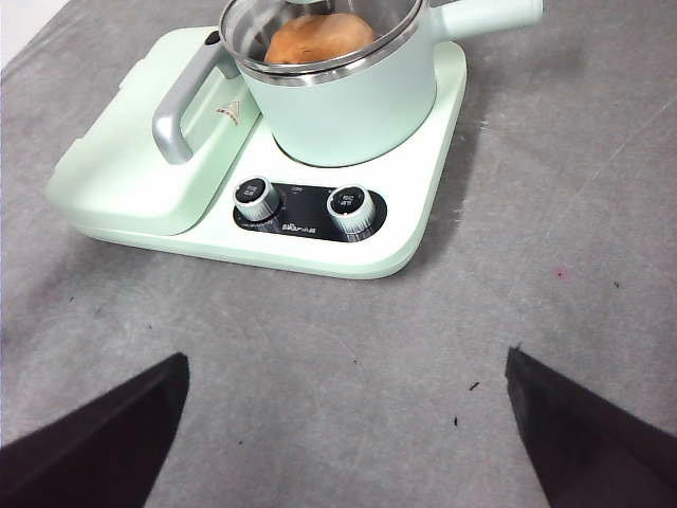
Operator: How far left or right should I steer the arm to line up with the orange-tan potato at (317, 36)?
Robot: It comes to 2.2 cm left.
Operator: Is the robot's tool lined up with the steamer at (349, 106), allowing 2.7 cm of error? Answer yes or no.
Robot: no
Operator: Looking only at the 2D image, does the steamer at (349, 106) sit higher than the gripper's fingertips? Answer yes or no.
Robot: Yes.
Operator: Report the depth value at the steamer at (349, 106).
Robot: Close to 34.6 cm.
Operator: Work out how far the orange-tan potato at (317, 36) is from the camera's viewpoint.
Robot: Maybe 35.7 cm.
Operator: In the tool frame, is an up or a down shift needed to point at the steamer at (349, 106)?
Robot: Move up.
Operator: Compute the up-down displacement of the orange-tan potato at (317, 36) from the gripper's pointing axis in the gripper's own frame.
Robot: That's 9.3 cm up, gripper frame.
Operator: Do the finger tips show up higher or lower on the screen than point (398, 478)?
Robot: In the frame, the finger tips appear higher than point (398, 478).
